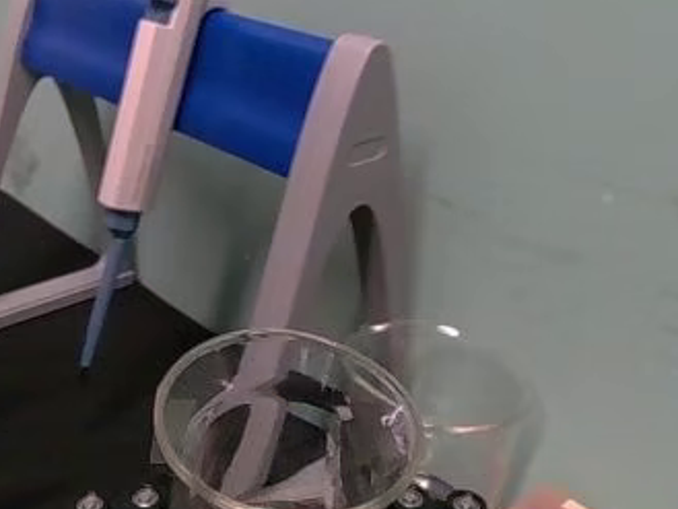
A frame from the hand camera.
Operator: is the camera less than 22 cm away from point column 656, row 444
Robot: no
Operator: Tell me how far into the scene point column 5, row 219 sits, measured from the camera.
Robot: 75.8 cm
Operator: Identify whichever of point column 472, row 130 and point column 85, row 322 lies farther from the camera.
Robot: point column 85, row 322
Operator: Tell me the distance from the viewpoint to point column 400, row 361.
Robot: 45.7 cm
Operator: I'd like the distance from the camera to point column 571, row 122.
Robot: 40.4 cm
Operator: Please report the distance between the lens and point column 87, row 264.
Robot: 70.8 cm
